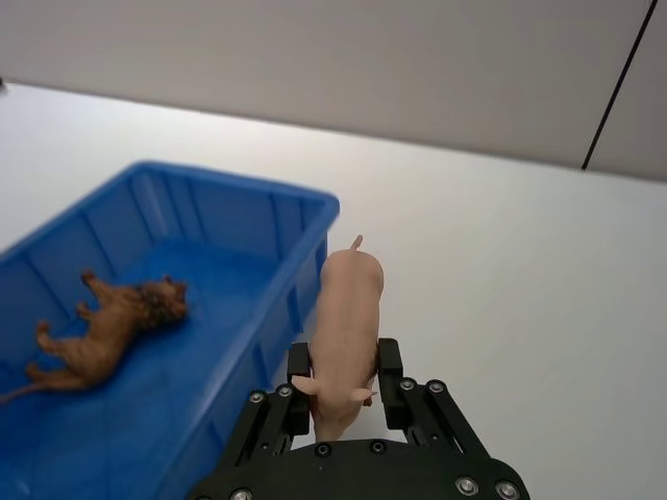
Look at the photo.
> Kindly provide the distance between point x=188, y=332 and point x=460, y=403. Use cm. Digits only.
18.9
> Quick one: depth of point x=188, y=332 in cm? Digits only.
29.1
> Is it point x=283, y=479 or point x=138, y=373 that's closer to the camera?
point x=283, y=479
> Out of point x=151, y=24 and point x=504, y=346, which one is the farther away?
point x=151, y=24
> which of point x=460, y=403 and point x=539, y=98 does the camera see from farther away
point x=539, y=98
> What's the straight distance from point x=504, y=346 over to point x=138, y=373 in cm? Digits only.
24.6
